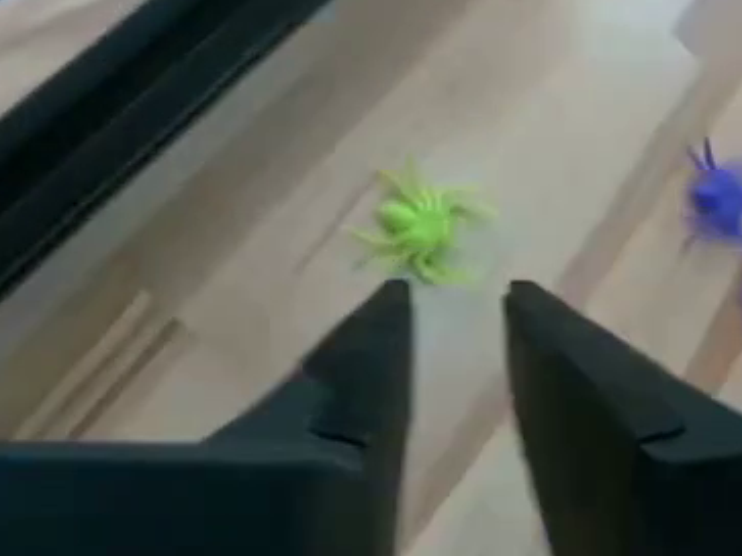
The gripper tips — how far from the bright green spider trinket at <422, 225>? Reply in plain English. approx 4.6 centimetres
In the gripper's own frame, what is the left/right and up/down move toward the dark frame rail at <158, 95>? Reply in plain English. It's 5.9 centimetres to the left and 3.0 centimetres up.
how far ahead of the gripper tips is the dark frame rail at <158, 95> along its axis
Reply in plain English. 3.3 centimetres more.
